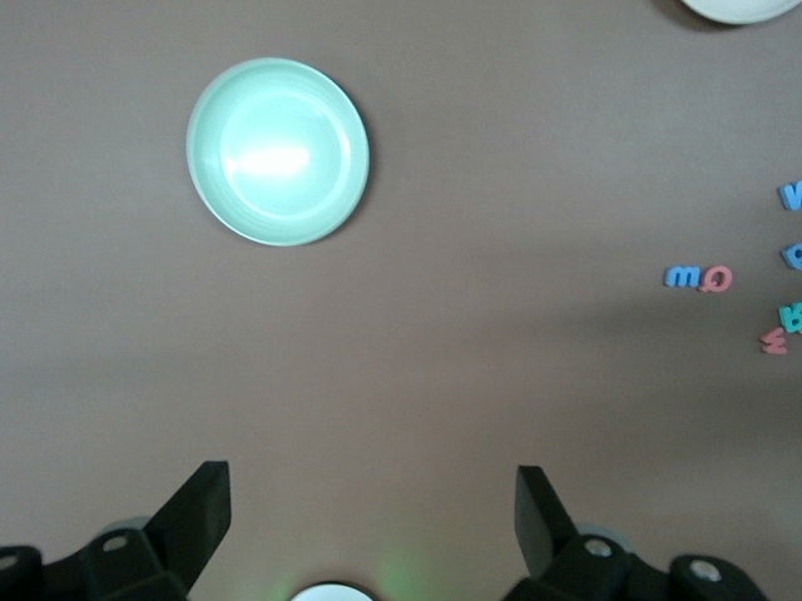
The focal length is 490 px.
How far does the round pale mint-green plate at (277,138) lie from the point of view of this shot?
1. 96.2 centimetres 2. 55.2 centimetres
2
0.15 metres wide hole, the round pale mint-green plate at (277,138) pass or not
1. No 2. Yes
1
